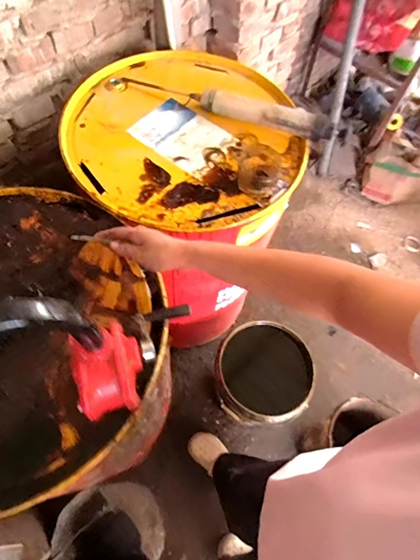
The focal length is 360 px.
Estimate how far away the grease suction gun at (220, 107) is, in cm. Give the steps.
Edges: (109, 80), (331, 130)
True size ≈ 53.0 cm
Size in the image = √((331 - 109)² + (130 - 80)²) = 228 px
Depth = focal length · true size / size in the image = 360 · 53.0 / 228 = 83.7 cm
